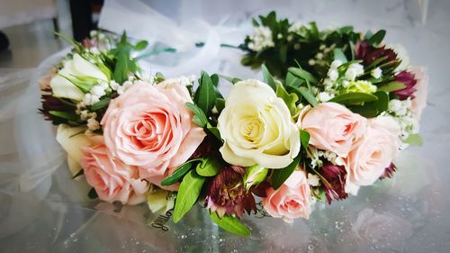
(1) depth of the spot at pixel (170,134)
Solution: approximately 33.0 centimetres
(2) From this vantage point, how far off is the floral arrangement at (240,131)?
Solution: approximately 32.6 centimetres
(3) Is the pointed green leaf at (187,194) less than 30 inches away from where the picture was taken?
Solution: yes
